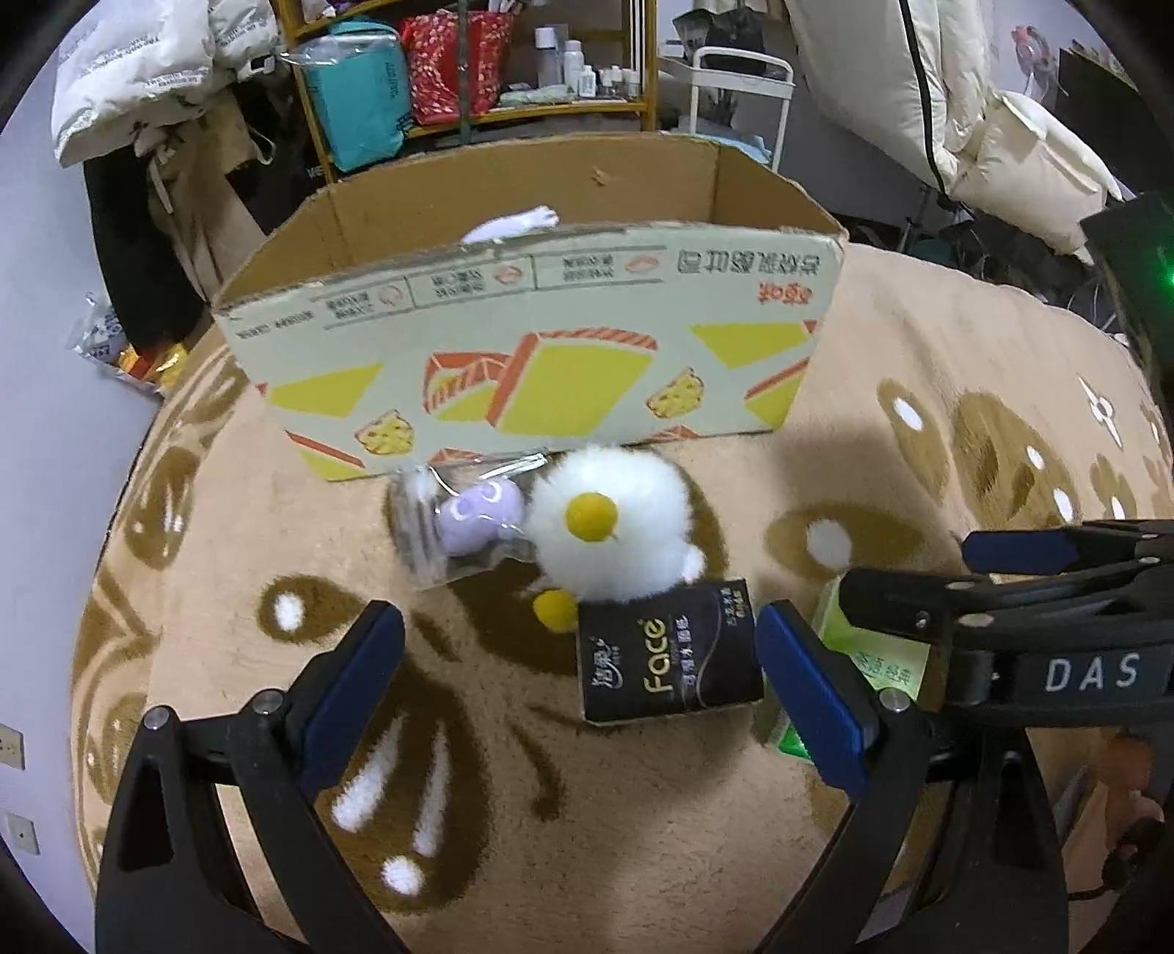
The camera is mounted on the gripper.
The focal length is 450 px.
Operator: Suppose the bagged purple toy at 476,519 was accidentally set down in the black tissue pack's spot. To return it, should it go right or left in this view?
Robot: left
Operator: From the camera's angle, does the black tissue pack head right if it's pushed away from the bagged purple toy at 476,519?
Robot: yes
